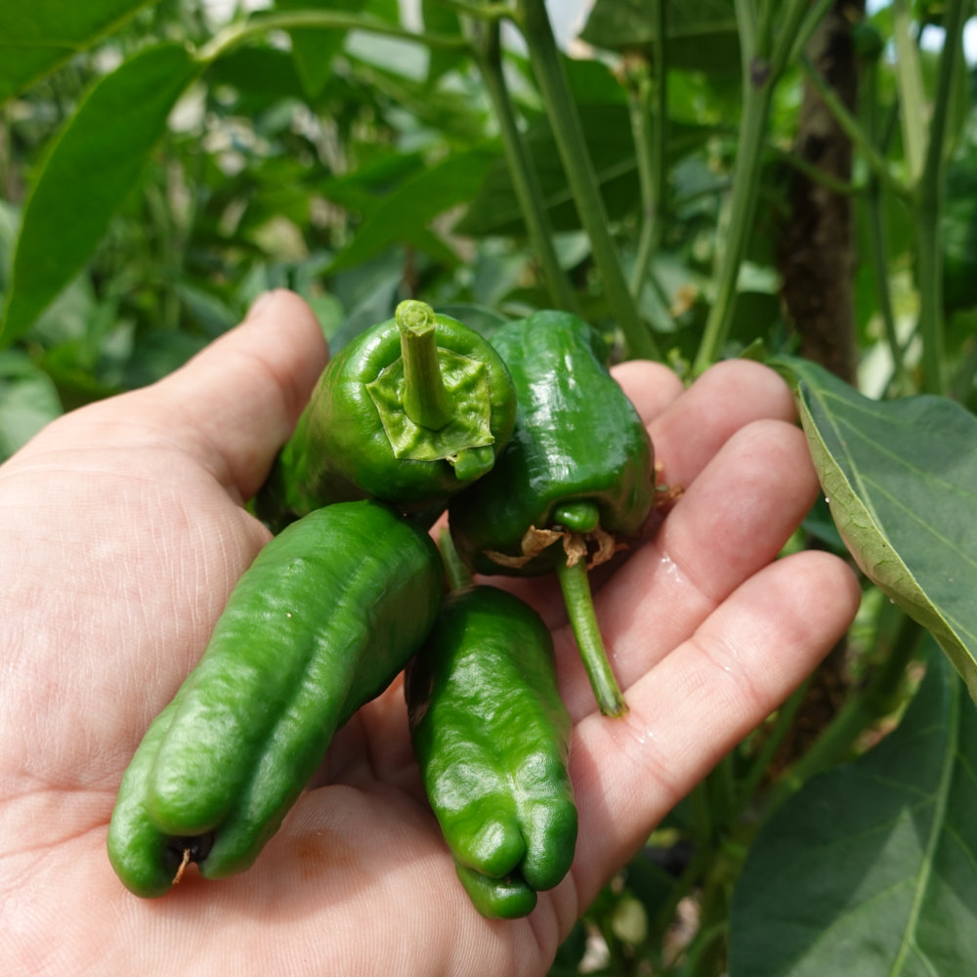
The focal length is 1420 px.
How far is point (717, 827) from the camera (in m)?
0.332
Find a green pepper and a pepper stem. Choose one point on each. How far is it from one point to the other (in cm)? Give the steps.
Green pepper: pixel (560, 475), depth ≈ 26.0 cm
Pepper stem: pixel (589, 636), depth ≈ 26.1 cm
Difference across the image ≈ 3.0 cm
Depth difference = 26.1 − 26.0 = 0.1 cm
Distance = √(difference across the image² + depth difference²) = √(3.0² + 0.1²) = 3.0 cm
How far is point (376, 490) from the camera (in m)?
0.256
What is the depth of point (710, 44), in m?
0.367
